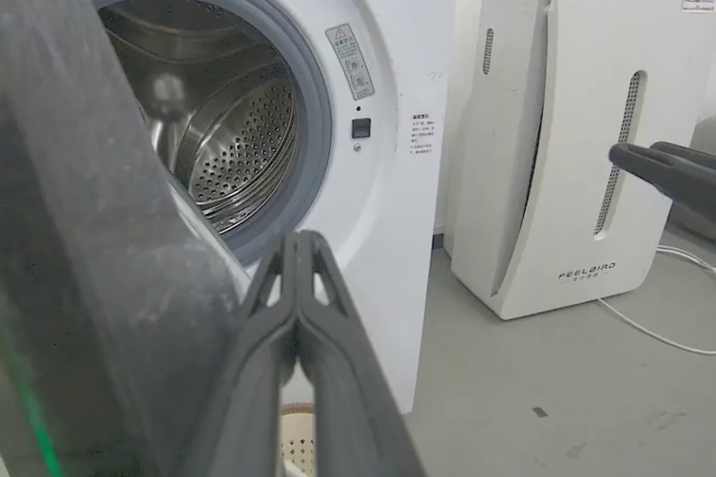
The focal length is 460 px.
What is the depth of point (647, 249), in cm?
96.5
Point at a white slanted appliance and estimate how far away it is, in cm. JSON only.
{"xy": [589, 125], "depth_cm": 78.2}
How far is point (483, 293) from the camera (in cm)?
101.2
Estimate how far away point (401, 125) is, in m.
0.519
